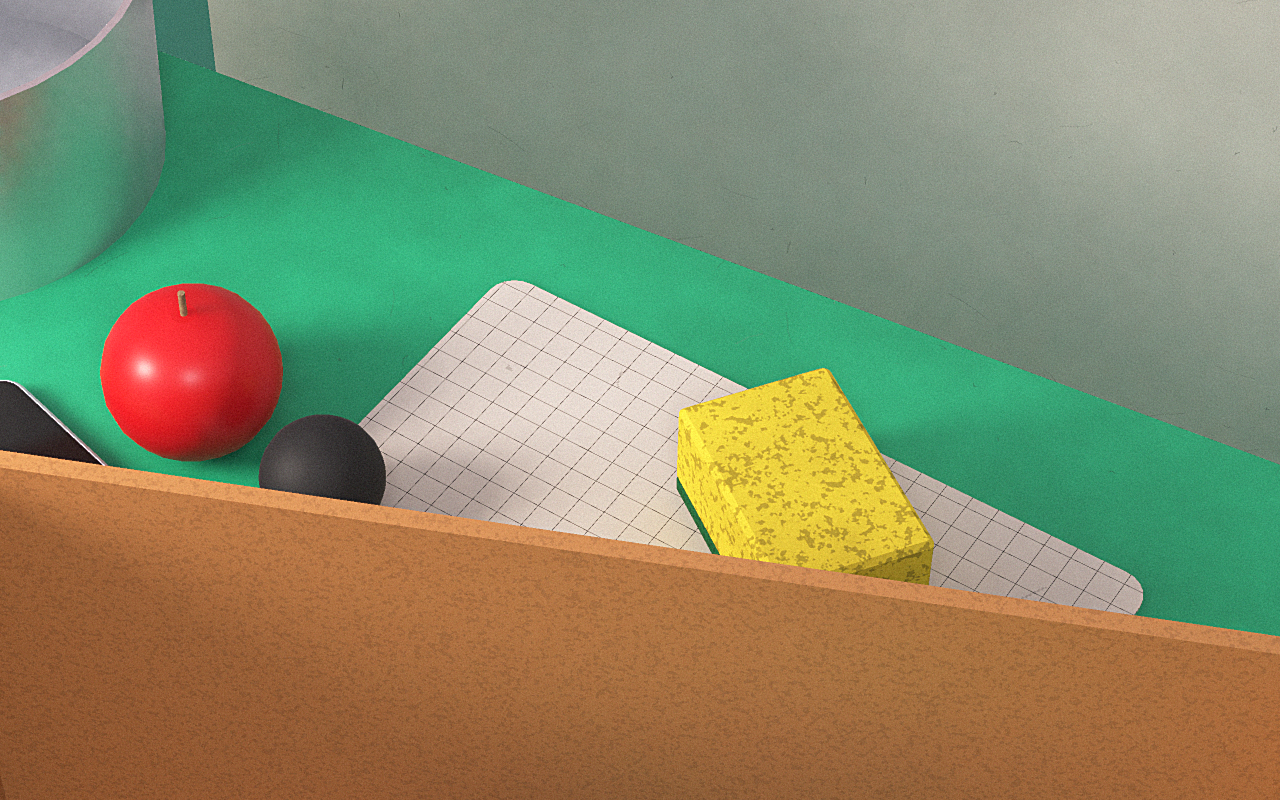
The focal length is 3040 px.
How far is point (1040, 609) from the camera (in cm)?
80.1
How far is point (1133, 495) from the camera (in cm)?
105.3
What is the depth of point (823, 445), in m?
1.011
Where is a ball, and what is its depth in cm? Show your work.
Position in the image: (324, 460)
Edges: (266, 447), (384, 464)
Span in pixels = √((384 - 266)² + (464 - 447)²) = 119 px
Real span ≈ 4.0 cm
Depth = focal length × real span / span in pixels = 3040 × 4.0 / 119 = 102.2 cm
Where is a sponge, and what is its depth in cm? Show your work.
Position in the image: (797, 483)
Edges: (678, 448), (895, 479)
Span in pixels = √((895 - 678)² + (479 - 448)²) = 219 px
Real span ≈ 7.6 cm
Depth = focal length × real span / span in pixels = 3040 × 7.6 / 219 = 105.5 cm
